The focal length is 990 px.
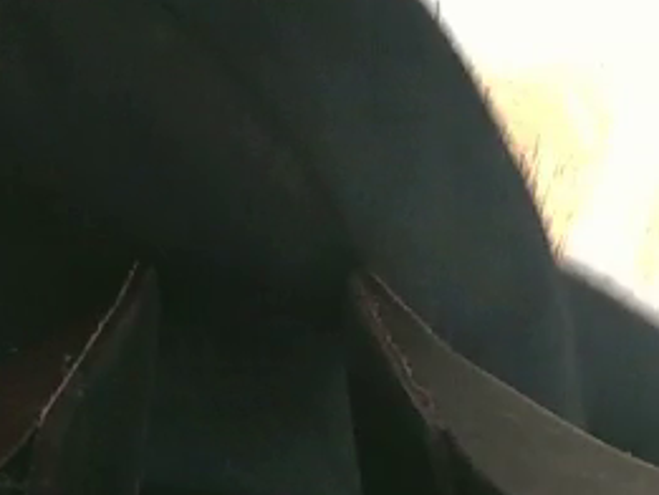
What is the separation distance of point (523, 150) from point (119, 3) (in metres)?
0.070

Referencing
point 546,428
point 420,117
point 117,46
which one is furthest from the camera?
point 420,117

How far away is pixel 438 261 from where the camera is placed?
161mm

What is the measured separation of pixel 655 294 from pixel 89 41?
0.112 meters

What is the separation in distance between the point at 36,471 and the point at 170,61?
0.071m

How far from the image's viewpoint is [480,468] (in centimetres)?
7.9

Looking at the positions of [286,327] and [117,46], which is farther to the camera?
[286,327]

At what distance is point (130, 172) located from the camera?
14.0 cm

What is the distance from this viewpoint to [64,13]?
5.06 inches

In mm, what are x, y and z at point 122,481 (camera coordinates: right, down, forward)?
(-26, 29, 126)

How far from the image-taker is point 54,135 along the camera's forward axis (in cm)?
13.5

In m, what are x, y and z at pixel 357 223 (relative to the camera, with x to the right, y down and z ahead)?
(0.004, -0.004, 0.152)

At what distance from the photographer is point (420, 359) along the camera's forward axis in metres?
0.107

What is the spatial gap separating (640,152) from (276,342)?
69mm

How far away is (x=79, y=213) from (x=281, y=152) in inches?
1.20

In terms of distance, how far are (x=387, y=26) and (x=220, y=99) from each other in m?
0.027

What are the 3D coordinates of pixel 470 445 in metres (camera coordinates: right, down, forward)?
(0.012, 0.016, 0.084)

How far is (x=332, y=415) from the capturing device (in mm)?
164

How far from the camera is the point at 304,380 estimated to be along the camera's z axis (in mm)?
161

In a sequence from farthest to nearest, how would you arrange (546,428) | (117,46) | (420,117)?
1. (420,117)
2. (117,46)
3. (546,428)

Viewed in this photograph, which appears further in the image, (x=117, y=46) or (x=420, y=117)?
(x=420, y=117)

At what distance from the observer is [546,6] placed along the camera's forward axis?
152mm
